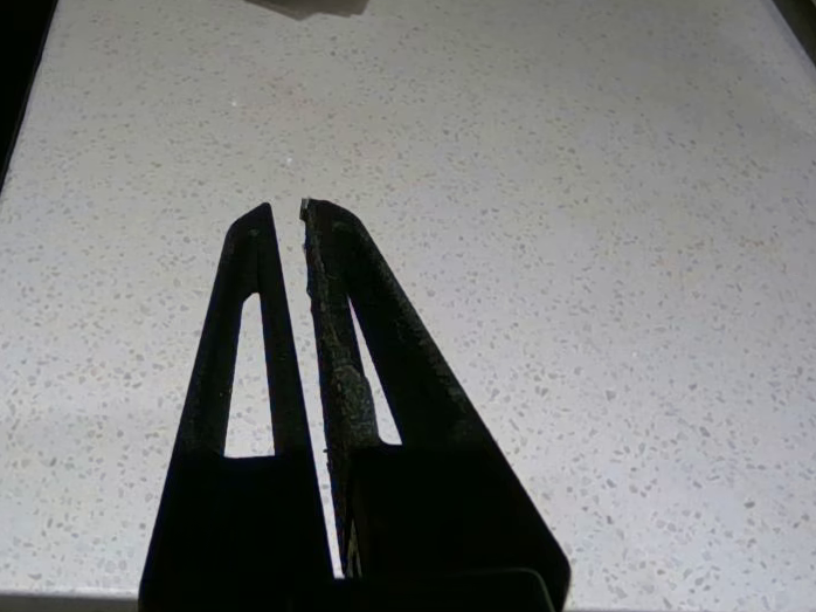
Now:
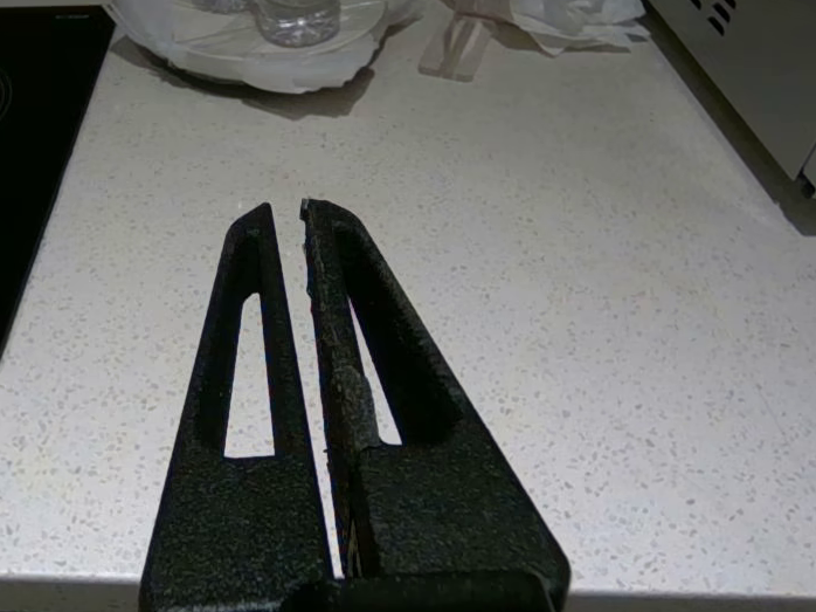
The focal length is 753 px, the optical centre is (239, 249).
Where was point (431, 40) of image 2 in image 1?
out of view
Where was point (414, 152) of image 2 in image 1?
[439, 63]
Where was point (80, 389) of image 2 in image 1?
[53, 361]
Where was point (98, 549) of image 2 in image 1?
[78, 559]
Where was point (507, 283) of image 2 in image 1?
[546, 231]
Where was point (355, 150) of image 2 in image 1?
[371, 59]
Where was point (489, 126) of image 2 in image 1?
[527, 30]
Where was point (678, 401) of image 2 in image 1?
[738, 380]
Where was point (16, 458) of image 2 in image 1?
out of view
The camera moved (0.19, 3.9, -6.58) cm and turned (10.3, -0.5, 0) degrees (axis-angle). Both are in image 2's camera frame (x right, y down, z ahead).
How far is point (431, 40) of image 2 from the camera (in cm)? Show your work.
In image 1: out of view, so can't triangulate
Depth ≈ 65.6 cm
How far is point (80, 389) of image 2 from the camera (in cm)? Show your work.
In image 1: (53, 361)
Lens distortion: small
Without the rotation = (53, 361) rotated by (-10.3, 0.5, 0) degrees = (52, 504)
Disparity in y = 504 − 389 = 115 px
Pixels from centre = 504 − 249 = 255 px
Depth = (focal length × move down − pixels from centre × move ahead) / disparity = (753 × 3.9 − 255 × (-6.58)) / 115 = (2936.7 − (-1677.9)) / 115 = 4614.6 / 115 = 40.1 cm
